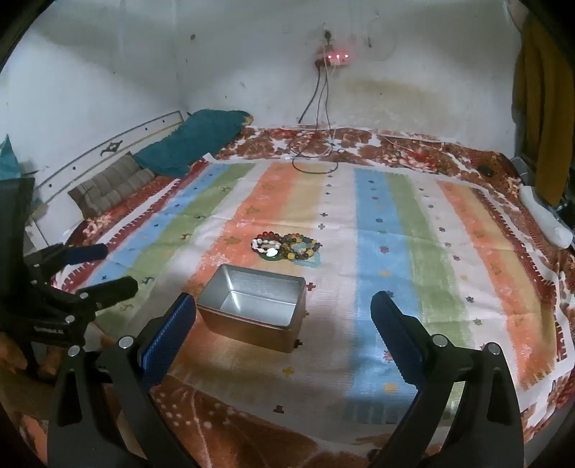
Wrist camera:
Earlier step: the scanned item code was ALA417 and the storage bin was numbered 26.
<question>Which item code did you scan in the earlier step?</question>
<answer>The item code I scanned was ALA417.</answer>
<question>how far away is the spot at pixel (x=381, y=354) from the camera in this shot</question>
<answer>26.3cm</answer>
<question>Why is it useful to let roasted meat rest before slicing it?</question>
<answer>Resting lets the juices settle back into the meat so that fewer run out when it is cut.</answer>
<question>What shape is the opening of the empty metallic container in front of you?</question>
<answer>Roughly rectangular</answer>
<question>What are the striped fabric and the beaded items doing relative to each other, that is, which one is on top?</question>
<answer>The beaded items are lying on top of the striped fabric.</answer>
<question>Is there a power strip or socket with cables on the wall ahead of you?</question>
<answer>Yes, cables hang from a fitting on the far wall.</answer>
